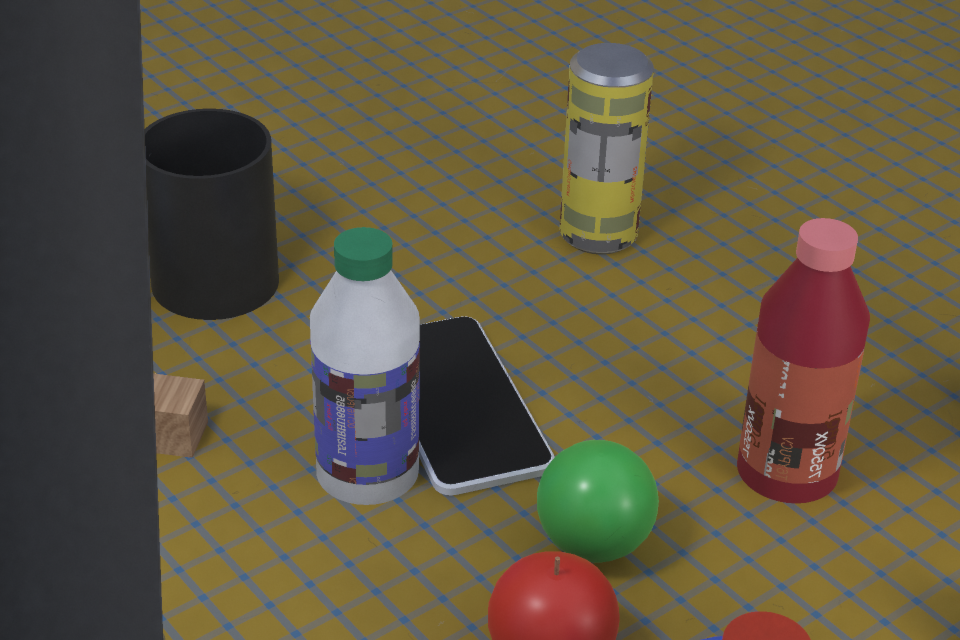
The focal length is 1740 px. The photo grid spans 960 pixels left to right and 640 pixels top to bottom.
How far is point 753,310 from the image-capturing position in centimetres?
111.7

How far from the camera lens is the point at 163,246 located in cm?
107.1

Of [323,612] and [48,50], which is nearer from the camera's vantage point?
[48,50]

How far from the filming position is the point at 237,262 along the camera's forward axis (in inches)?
42.33

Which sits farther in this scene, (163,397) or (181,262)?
(181,262)

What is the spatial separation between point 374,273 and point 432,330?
19.4 centimetres

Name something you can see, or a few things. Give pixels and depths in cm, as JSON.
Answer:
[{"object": "mug", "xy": [211, 214], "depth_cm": 104.8}, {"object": "bottle", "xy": [365, 374], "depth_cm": 90.8}]

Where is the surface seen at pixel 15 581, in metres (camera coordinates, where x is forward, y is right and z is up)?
(0.506, -0.135, -0.076)

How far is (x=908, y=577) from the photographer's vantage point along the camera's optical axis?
930 mm

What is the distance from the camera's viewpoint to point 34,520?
49.7 cm

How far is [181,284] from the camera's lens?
1.082m

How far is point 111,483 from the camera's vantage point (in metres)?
0.507

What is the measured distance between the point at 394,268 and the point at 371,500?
0.225m

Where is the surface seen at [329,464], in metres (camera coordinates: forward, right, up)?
(0.956, -0.082, -0.079)

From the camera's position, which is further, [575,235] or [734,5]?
[734,5]

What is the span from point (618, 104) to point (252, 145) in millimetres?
231

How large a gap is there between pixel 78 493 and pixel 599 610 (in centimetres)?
39.0

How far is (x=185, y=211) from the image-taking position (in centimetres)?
104.7
